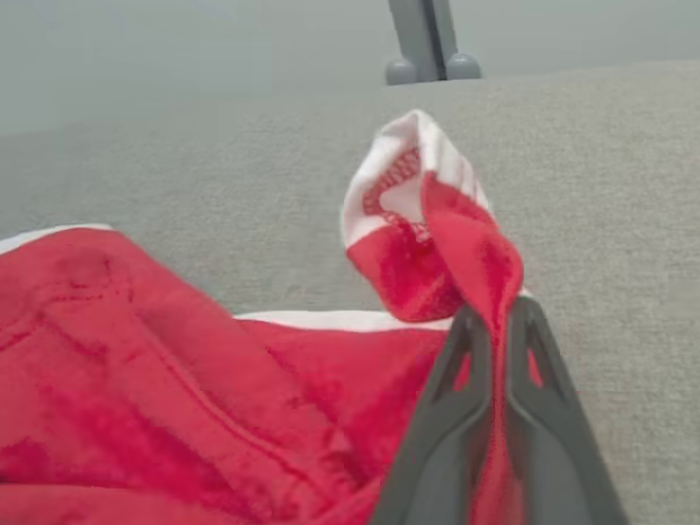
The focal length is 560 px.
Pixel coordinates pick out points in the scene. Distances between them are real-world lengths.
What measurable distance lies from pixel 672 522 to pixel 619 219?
114 millimetres

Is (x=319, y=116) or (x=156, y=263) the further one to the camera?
(x=319, y=116)

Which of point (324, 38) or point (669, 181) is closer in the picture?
point (669, 181)

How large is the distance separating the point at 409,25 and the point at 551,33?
0.529ft

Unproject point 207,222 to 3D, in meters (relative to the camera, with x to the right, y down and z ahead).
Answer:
(-0.062, -0.018, 0.273)

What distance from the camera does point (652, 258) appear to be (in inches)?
7.05

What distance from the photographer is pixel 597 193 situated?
0.700ft

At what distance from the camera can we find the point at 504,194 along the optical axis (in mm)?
228

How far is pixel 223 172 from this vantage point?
30.8 centimetres

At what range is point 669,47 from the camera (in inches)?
21.82

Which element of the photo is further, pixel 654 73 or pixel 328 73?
pixel 328 73

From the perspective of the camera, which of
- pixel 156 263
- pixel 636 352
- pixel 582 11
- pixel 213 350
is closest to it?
pixel 636 352

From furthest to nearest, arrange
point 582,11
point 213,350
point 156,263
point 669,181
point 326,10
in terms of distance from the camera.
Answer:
point 326,10
point 582,11
point 156,263
point 669,181
point 213,350

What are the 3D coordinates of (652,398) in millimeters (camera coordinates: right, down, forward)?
(84, 39, 144)

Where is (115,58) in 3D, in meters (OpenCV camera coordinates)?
(-0.282, -0.252, 0.772)

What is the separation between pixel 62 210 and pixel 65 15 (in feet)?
1.752

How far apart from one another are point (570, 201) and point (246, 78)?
1.992 feet

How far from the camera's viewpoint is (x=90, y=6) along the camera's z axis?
72.7 centimetres

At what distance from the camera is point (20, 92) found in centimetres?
85.2

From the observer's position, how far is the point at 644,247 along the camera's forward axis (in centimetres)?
18.4

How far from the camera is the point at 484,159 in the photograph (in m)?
0.254

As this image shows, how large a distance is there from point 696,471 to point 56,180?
13.81 inches
